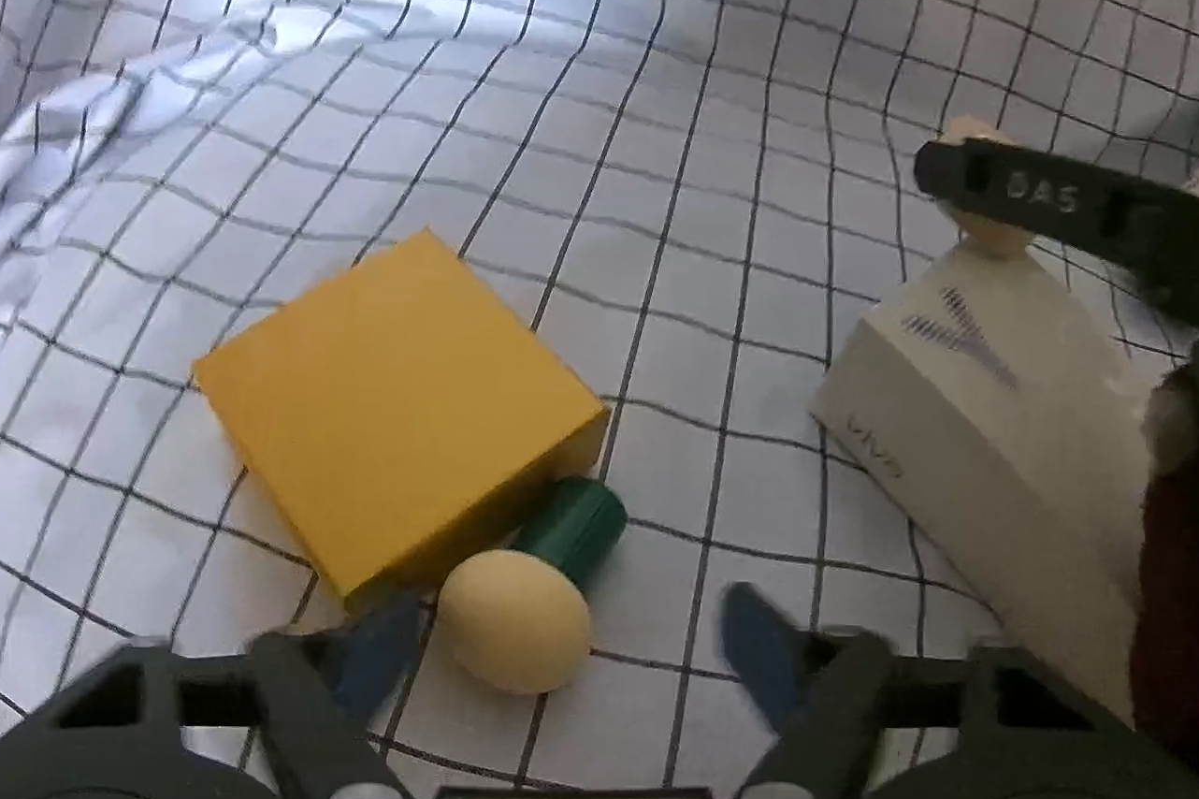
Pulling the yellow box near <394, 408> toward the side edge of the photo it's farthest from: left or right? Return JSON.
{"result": "right"}

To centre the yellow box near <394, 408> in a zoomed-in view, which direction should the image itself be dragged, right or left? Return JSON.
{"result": "right"}

